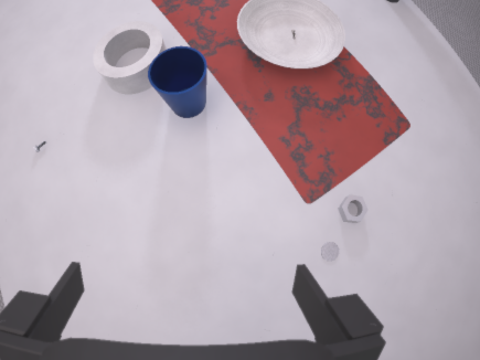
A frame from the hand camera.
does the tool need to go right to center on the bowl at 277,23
Yes
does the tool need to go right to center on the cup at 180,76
No
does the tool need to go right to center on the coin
Yes
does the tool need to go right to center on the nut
Yes
